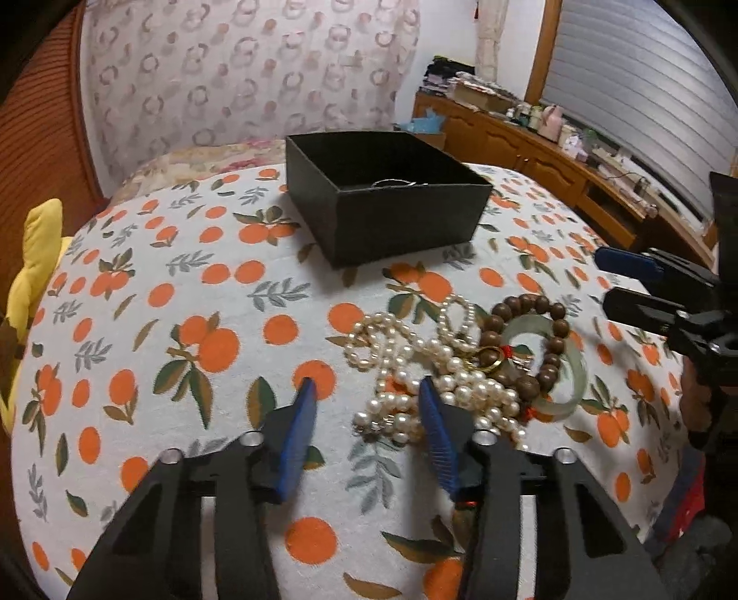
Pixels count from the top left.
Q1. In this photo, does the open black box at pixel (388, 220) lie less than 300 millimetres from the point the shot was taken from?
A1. Yes.

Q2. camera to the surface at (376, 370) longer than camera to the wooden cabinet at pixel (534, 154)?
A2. No.

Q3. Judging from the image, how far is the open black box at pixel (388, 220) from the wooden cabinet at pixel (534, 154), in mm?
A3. Approx. 1497 millimetres.

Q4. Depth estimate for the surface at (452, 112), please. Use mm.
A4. Approx. 1515 millimetres.

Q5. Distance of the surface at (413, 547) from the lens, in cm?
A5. Approx. 9 centimetres.

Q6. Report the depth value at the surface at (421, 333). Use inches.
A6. Approx. 6 inches.

